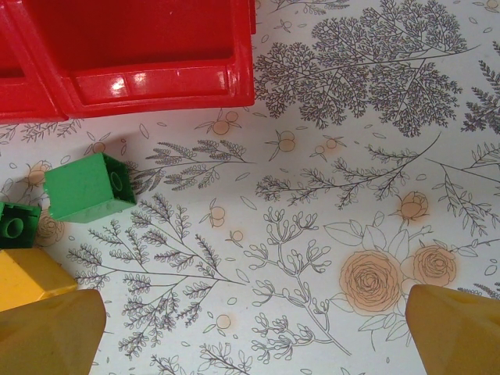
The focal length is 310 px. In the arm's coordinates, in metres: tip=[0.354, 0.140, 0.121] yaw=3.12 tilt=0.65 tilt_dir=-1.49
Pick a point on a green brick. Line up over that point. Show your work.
Green brick: at (86, 187)
Spot straight below the gripper: (267, 277)
Gap right in the picture ≈ -0.106 m
Gap up in the picture ≈ 0.055 m
Picture right, in the arm's axes = (cos(yaw), sin(yaw)) = (cos(3.12), sin(3.12)) = (-1.000, 0.022)
Picture up, in the arm's axes = (-sin(yaw), cos(yaw)) = (-0.022, -1.000)
Move = gap right · picture right + gap up · picture up = -0.106 · (-1.000, 0.022) + 0.055 · (-0.022, -1.000) = (0.105, -0.057) m
Goal = tip + move = (0.354, 0.140) + (0.105, -0.057) = (0.459, 0.083) m
Distance to move = √(0.105² + (-0.057)²) = 0.119 m
Lined up before the move (within 0.02 m)? 0.119 ≥ 0.02, so no
